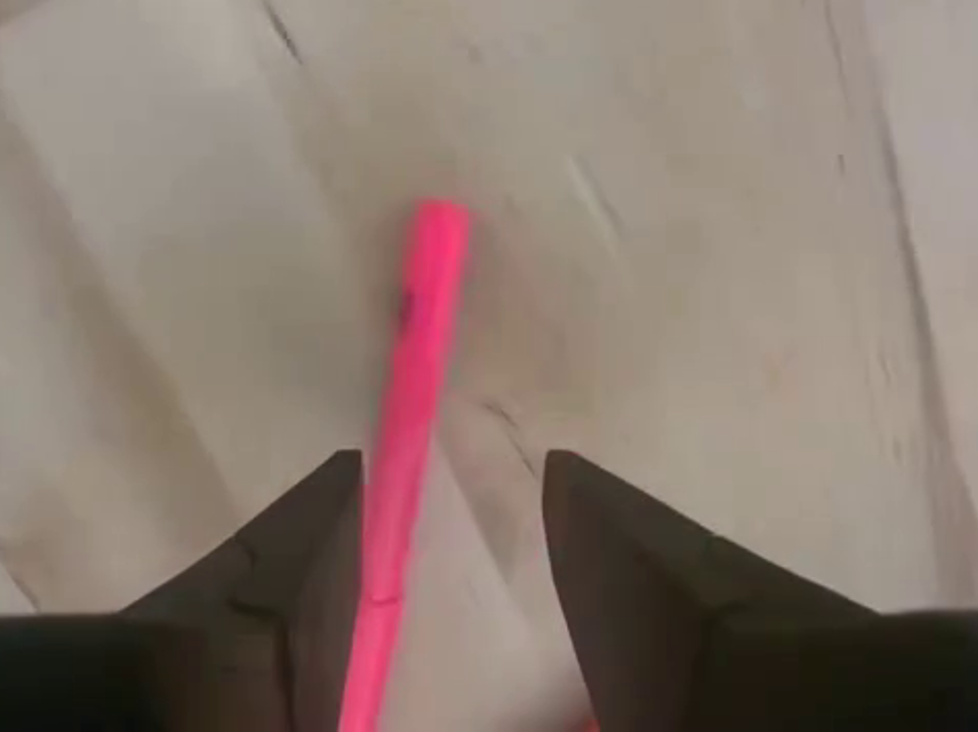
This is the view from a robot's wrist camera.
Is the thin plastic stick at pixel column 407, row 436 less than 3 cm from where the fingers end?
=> yep
